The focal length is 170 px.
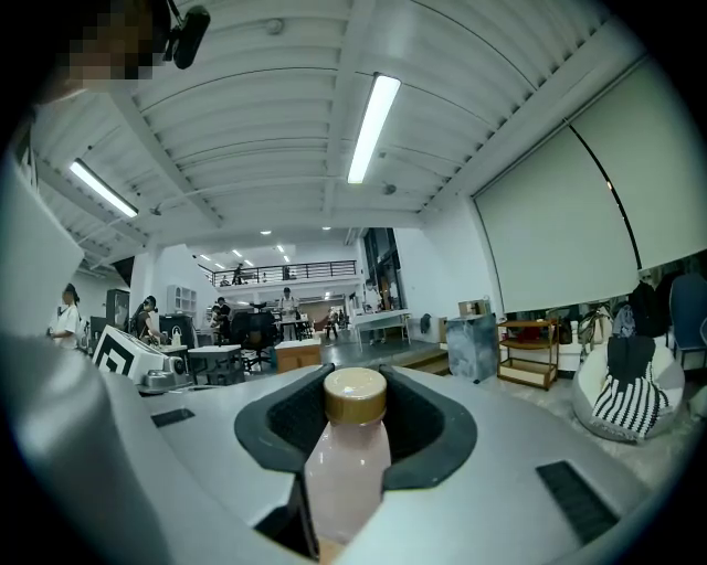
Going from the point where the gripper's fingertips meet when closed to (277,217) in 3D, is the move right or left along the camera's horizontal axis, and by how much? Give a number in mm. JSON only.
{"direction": "left", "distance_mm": 1347}

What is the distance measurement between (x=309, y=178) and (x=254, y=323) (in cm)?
278.4

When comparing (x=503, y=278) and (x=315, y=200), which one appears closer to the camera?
(x=503, y=278)

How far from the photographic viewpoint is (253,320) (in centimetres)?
293.7

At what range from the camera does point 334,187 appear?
2.083 metres

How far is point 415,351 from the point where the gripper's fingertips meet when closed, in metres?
3.139

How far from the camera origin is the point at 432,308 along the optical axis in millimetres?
3252

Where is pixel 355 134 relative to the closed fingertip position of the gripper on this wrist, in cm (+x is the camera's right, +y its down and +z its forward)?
(-1.8, -164.1, 133.1)

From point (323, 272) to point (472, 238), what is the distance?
454.7 centimetres

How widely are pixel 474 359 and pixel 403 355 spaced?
1249 millimetres

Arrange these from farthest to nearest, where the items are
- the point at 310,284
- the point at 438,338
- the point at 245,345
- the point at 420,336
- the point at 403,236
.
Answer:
the point at 310,284 > the point at 403,236 > the point at 420,336 > the point at 438,338 > the point at 245,345

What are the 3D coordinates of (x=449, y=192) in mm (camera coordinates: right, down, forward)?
(1546, -1492, 2385)

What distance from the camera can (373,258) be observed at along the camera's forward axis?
6.037 m

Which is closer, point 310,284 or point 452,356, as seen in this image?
point 452,356

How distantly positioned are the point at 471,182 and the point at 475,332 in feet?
6.859

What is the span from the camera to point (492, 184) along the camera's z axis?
181.0 cm

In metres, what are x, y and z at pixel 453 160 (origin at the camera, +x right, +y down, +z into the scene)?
(1.380, -1.732, 1.864)

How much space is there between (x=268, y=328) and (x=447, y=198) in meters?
4.087

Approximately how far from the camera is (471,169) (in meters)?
1.847

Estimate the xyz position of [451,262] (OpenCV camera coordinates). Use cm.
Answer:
(164.8, -32.8, 266.5)

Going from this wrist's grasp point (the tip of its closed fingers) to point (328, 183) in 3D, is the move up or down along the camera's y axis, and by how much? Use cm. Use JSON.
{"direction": "up", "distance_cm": 134.9}

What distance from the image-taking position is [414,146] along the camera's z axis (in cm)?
165.6

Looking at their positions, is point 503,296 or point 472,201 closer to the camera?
point 503,296

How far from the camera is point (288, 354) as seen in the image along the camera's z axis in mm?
1983

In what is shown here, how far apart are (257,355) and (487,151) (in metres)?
4.893

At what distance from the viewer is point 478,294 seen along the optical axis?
212.7cm

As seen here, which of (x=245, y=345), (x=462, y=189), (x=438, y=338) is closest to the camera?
(x=462, y=189)
